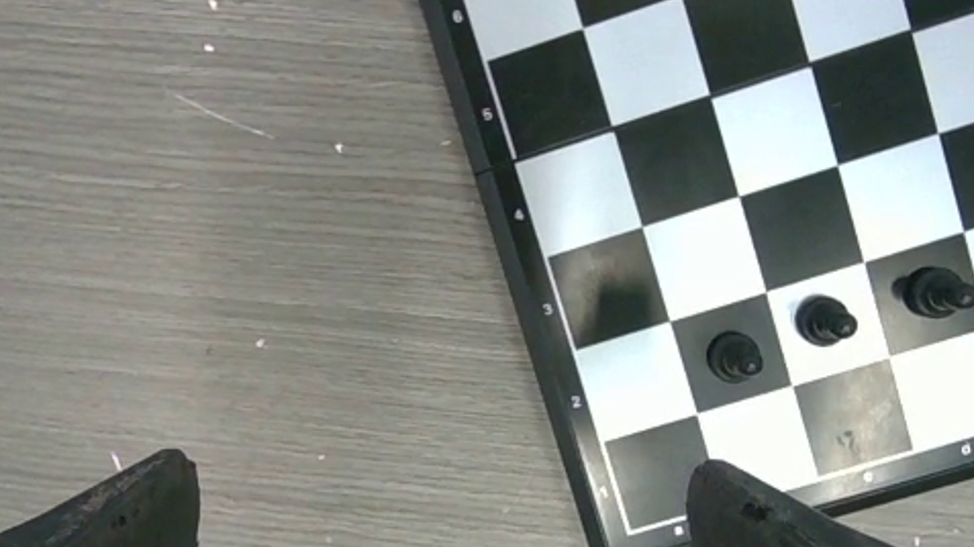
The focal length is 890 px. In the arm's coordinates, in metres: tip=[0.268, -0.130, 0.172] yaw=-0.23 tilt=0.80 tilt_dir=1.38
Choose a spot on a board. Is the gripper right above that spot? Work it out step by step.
Board: at (825, 82)
Going straight down, the gripper lands at: (464, 384)
Gap right in the image ≈ 0.112 m
Gap up in the image ≈ 0.096 m
Image right, in the arm's axes = (cos(yaw), sin(yaw)) = (cos(-0.23), sin(-0.23)) = (0.974, -0.228)
Image up, in the arm's axes = (-sin(yaw), cos(yaw)) = (0.228, 0.974)
Move = gap right × image right + gap up × image up = 0.112 × (0.974, -0.228) + 0.096 × (0.228, 0.974) = (0.131, 0.068) m
Target = tip + move = (0.268, -0.130) + (0.131, 0.068) = (0.399, -0.062) m
Distance to move = √(0.131² + 0.068²) = 0.148 m
Lined up (within 0.02 m)? 0.148 ≥ 0.02, so no
